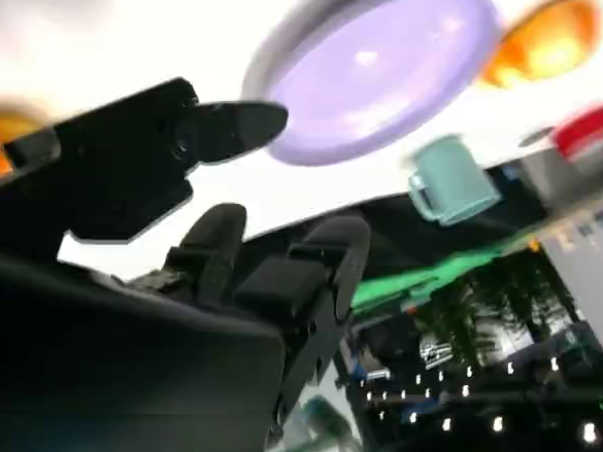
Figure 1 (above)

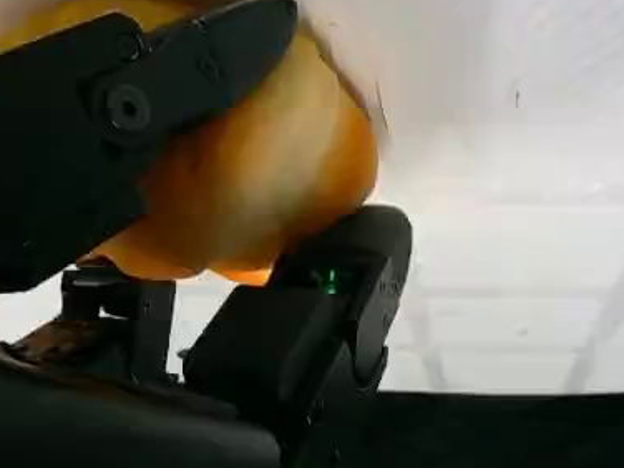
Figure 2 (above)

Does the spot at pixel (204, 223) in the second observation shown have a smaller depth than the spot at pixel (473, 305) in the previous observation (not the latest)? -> Yes
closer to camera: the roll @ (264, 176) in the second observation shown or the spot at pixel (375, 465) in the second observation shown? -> The roll @ (264, 176) in the second observation shown
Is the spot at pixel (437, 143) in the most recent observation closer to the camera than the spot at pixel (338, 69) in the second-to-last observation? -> Yes
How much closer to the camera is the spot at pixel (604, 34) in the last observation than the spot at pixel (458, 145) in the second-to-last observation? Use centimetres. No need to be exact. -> 39 centimeters
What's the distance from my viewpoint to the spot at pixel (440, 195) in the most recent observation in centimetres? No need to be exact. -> 20 centimeters
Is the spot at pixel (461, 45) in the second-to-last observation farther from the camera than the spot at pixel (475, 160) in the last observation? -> Yes
